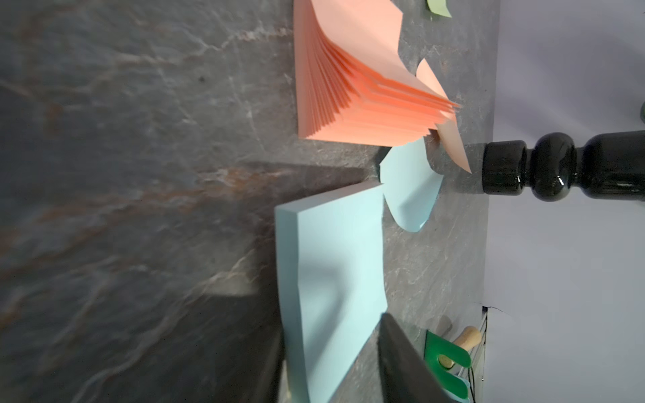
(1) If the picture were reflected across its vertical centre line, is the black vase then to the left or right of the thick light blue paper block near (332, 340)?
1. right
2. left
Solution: 2
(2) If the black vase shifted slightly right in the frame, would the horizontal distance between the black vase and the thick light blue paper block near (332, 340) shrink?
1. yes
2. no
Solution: 2
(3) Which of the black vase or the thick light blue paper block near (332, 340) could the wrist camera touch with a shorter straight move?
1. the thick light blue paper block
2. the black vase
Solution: 1
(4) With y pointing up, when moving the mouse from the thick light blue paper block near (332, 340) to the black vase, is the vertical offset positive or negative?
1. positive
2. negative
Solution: 1
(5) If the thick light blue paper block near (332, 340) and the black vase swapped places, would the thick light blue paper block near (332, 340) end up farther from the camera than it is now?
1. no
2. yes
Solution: 2
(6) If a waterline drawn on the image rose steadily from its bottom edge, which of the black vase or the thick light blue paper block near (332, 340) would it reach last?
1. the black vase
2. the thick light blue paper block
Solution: 1
